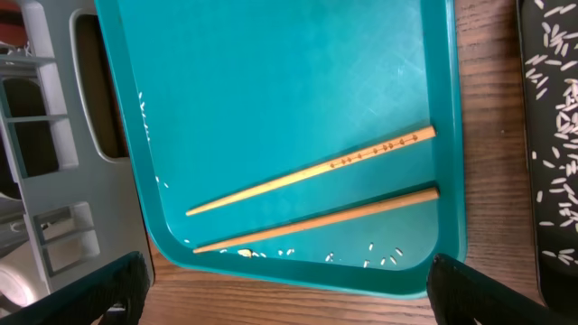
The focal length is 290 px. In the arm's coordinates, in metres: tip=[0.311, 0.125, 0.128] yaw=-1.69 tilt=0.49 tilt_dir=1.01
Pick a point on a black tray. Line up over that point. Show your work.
Black tray: at (556, 236)
Spot straight below the gripper: (367, 172)
Gap right in the picture ≈ 0.111 m
Gap up in the picture ≈ -0.025 m
Picture right, in the arm's axes = (cos(yaw), sin(yaw)) = (cos(-1.69), sin(-1.69)) = (-0.119, -0.993)
Picture up, in the arm's axes = (-sin(yaw), cos(yaw)) = (0.993, -0.119)
Move = gap right × picture right + gap up × picture up = 0.111 × (-0.119, -0.993) + (-0.025) × (0.993, -0.119) = (-0.038, -0.107) m
Goal = tip + move = (0.311, 0.125) + (-0.038, -0.107) = (0.273, 0.018) m
Length of the move = √((-0.038)² + (-0.107)²) = 0.114 m
Already lined up (within 0.02 m)? 0.114 ≥ 0.02, so no
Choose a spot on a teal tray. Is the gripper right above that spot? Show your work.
Teal tray: at (274, 84)
Spot straight below the gripper: (367, 172)
Gap right in the picture ≈ -0.077 m
Gap up in the picture ≈ 0.062 m
Picture right, in the arm's axes = (cos(yaw), sin(yaw)) = (cos(-1.69), sin(-1.69)) = (-0.119, -0.993)
Picture up, in the arm's axes = (-sin(yaw), cos(yaw)) = (0.993, -0.119)
Move = gap right × picture right + gap up × picture up = -0.077 × (-0.119, -0.993) + 0.062 × (0.993, -0.119) = (0.071, 0.069) m
Goal = tip + move = (0.311, 0.125) + (0.071, 0.069) = (0.382, 0.194) m
Length of the move = √(0.071² + 0.069²) = 0.099 m
Lined up (within 0.02 m)? 0.099 ≥ 0.02, so no
